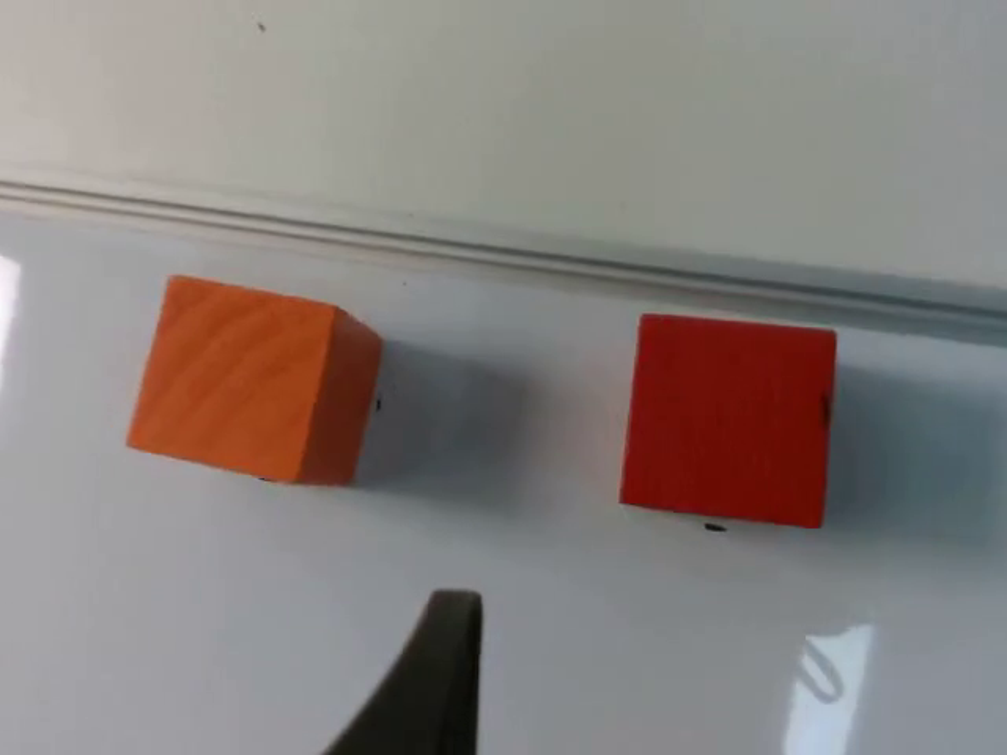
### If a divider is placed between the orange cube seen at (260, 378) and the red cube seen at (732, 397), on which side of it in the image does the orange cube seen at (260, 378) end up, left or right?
left

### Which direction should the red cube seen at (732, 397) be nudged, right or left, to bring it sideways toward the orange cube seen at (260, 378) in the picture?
left

